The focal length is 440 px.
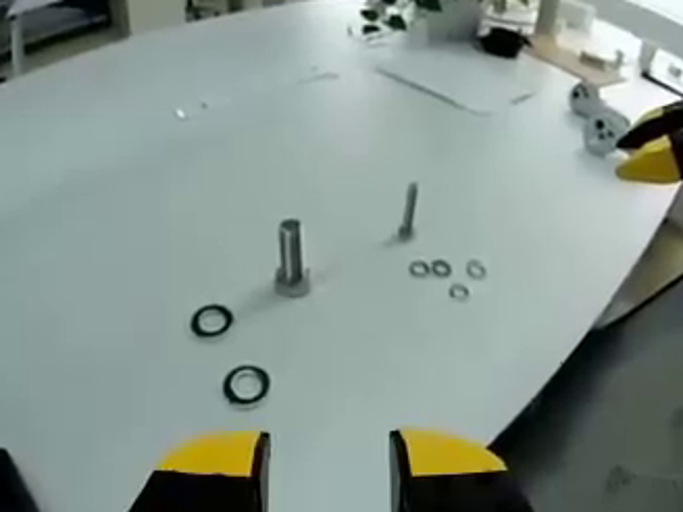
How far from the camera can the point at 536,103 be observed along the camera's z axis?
0.716 m

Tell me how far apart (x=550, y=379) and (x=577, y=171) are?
0.352 m

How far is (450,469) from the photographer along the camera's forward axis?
0.286 ft

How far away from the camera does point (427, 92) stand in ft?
2.313

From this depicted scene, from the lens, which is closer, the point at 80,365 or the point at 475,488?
the point at 475,488

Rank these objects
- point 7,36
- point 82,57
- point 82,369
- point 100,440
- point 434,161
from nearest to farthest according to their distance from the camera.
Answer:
point 100,440, point 82,369, point 434,161, point 82,57, point 7,36

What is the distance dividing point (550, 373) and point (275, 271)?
25.0cm

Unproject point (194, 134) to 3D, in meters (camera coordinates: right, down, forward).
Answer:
(-0.203, -0.168, 0.572)

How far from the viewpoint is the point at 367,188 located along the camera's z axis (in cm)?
49.1

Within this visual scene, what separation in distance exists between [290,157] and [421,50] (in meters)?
0.529

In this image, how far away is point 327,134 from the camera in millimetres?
577

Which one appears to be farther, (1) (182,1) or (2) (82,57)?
(1) (182,1)

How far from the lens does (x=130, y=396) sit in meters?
0.292

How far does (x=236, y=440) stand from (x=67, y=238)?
418 millimetres

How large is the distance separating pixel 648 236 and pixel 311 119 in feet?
1.597

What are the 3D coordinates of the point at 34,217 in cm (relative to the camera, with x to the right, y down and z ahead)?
(-36.5, -4.3, 43.3)

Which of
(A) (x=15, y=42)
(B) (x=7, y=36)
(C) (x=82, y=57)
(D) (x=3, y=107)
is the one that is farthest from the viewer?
(B) (x=7, y=36)

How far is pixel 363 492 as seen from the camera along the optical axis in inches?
10.09

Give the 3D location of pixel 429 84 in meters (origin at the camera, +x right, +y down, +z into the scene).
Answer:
(0.159, -0.302, 0.729)

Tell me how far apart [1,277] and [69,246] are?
8.8 centimetres

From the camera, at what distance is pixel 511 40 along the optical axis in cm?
89.4

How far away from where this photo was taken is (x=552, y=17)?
103.6 centimetres

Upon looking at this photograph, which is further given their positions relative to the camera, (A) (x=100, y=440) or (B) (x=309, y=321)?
(B) (x=309, y=321)
